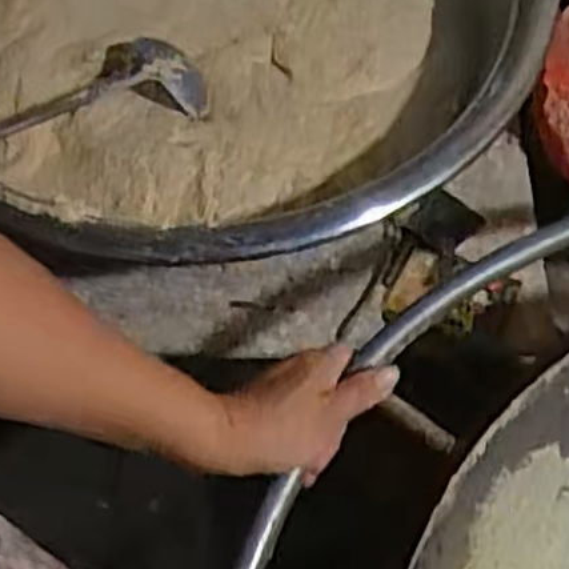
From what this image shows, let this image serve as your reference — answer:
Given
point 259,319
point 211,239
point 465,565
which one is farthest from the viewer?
point 259,319

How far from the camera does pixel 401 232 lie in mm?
849

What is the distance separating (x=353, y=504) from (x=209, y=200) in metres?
0.490

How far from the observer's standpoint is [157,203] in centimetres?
76.1

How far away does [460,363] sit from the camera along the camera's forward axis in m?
0.804

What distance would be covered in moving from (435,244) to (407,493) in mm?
349

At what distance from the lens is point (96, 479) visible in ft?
4.727

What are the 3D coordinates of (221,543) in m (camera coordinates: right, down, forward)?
(-0.095, 0.390, 1.395)

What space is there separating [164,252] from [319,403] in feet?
0.546

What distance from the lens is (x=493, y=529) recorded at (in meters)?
0.522

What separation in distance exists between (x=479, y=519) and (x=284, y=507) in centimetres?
11.4

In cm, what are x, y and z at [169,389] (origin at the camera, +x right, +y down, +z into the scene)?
(-6.5, 5.9, 52.0)

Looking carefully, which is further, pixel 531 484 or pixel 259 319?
pixel 259 319

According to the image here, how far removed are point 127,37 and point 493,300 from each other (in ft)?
1.335

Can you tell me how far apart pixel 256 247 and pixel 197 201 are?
13.7 cm

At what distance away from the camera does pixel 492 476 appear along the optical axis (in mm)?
535

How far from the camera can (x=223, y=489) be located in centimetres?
140.1

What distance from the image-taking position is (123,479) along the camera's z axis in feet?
4.696

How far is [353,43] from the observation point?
857 mm

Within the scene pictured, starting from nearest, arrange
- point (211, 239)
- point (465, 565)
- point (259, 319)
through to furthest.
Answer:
point (465, 565)
point (211, 239)
point (259, 319)

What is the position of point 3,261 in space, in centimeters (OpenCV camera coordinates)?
(-13.7, -1.1, 44.5)
